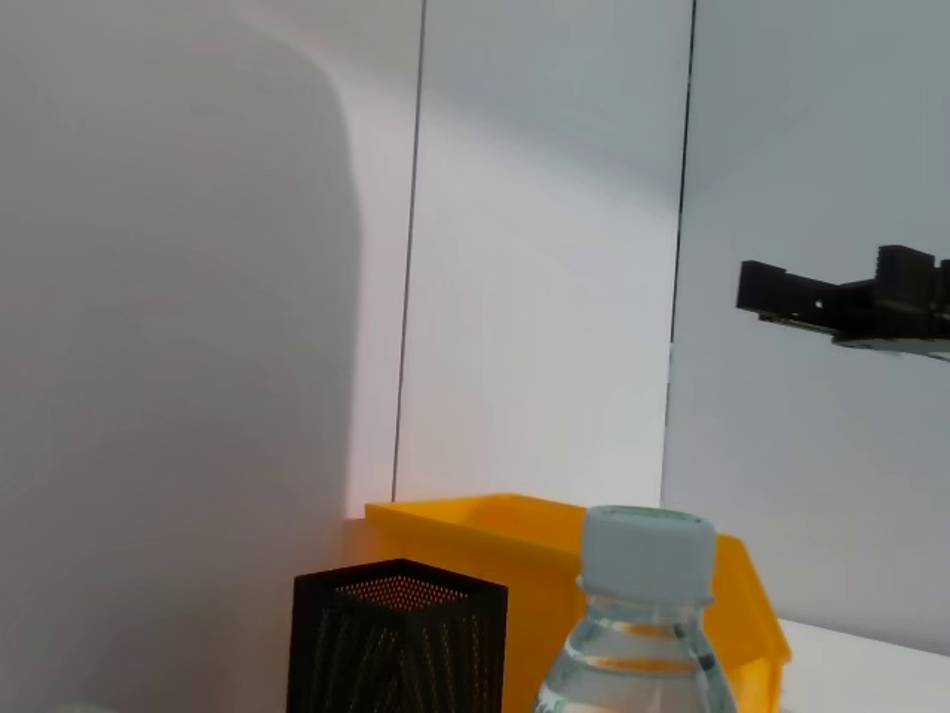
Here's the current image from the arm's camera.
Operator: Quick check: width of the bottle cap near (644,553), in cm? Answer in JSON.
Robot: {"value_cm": 2.2}
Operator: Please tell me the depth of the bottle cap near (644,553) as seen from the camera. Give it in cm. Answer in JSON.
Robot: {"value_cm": 21.0}
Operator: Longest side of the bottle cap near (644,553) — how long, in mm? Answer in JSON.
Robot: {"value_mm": 31}
